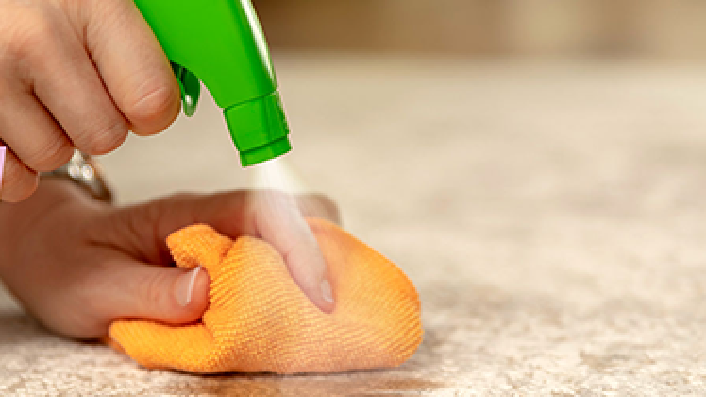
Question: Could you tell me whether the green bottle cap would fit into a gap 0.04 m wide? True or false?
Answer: true

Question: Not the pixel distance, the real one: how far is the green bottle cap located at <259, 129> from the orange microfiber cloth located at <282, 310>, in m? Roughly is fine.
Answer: approx 0.08 m

